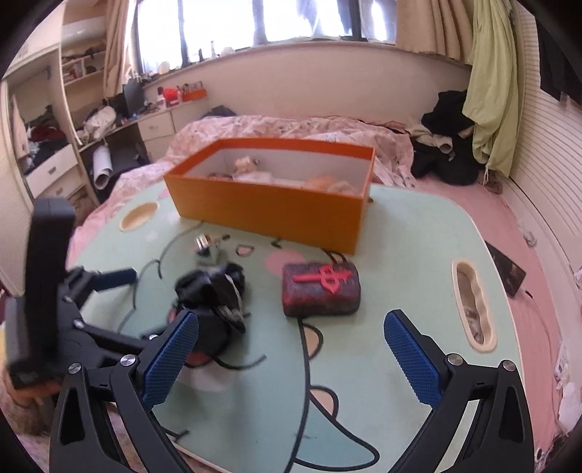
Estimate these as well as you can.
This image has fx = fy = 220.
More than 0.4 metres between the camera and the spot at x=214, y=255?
nope

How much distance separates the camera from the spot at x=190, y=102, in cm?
about 133.2 centimetres

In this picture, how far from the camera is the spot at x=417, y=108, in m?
about 1.061 metres

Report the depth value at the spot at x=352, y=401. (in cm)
about 12.4 centimetres

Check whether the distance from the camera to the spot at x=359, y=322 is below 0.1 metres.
nope

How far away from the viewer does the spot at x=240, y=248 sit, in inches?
about 9.7 inches

